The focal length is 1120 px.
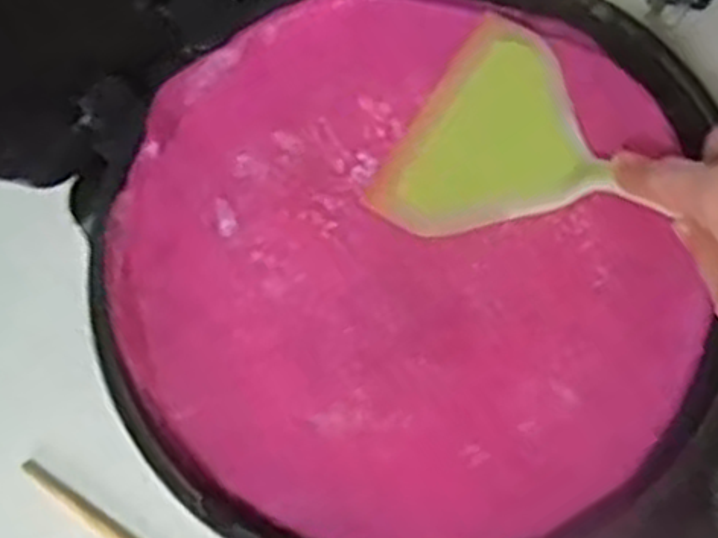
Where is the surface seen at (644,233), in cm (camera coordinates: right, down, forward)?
(12.8, -1.6, 49.5)

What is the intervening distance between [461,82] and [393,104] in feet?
0.111

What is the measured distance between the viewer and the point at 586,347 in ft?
1.589

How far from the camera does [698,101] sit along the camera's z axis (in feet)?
1.635

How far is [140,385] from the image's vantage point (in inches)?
19.46

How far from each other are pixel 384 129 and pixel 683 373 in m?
0.178

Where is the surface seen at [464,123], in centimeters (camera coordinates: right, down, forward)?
(5.0, -6.8, 52.4)

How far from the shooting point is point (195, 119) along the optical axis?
534 mm

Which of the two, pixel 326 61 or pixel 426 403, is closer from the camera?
pixel 426 403

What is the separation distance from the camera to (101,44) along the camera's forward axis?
520 millimetres

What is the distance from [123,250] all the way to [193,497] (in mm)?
117

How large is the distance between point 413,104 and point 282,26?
7.4cm

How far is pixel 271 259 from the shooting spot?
0.512 m

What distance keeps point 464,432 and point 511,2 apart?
206 millimetres

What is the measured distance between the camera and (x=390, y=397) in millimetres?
488

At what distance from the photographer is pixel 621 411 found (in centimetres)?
47.5

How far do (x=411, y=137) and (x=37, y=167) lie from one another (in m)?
0.171

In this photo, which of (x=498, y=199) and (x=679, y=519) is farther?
(x=498, y=199)

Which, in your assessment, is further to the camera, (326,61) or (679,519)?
(326,61)

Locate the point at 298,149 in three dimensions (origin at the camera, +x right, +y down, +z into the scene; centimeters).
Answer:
(-2.7, -5.6, 52.9)

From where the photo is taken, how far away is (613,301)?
0.489m
